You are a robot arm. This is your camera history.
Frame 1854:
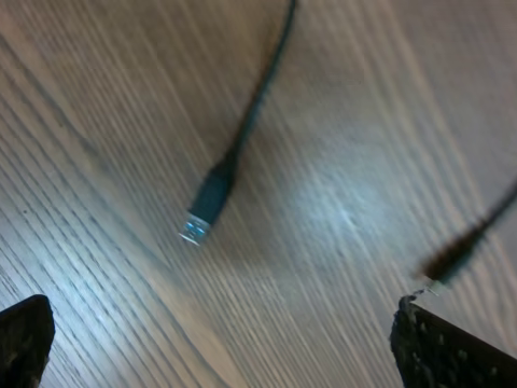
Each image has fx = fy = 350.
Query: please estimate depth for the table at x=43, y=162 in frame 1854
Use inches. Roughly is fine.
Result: 7 inches
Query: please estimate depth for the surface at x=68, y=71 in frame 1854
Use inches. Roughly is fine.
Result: 6 inches
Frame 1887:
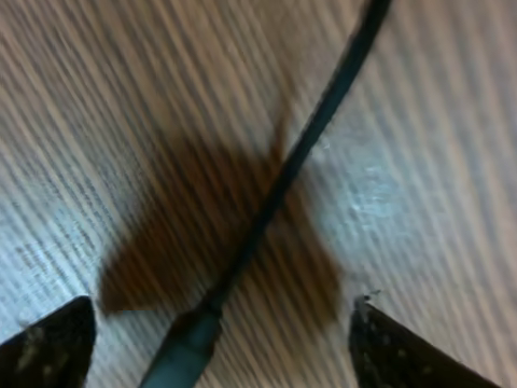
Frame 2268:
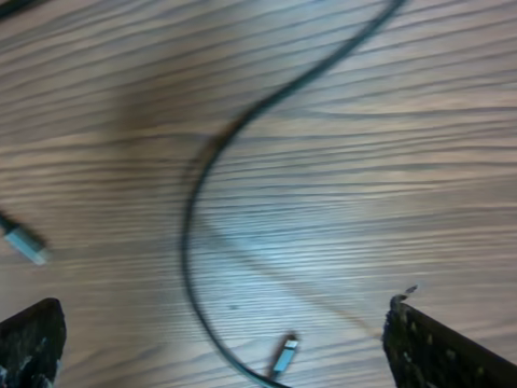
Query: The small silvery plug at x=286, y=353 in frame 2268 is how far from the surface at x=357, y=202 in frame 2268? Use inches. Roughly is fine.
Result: 5 inches
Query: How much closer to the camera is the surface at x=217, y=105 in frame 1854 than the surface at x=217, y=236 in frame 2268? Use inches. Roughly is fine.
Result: 2 inches
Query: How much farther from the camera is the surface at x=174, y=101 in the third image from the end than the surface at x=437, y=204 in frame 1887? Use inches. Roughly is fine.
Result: 3 inches
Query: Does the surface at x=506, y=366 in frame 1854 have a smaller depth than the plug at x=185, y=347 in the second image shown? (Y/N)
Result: Y
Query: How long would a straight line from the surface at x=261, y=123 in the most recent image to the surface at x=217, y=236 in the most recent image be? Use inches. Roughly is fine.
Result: 3 inches
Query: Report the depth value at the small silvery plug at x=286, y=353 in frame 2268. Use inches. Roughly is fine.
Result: 10 inches
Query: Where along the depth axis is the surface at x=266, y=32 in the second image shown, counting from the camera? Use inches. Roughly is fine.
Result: 3 inches
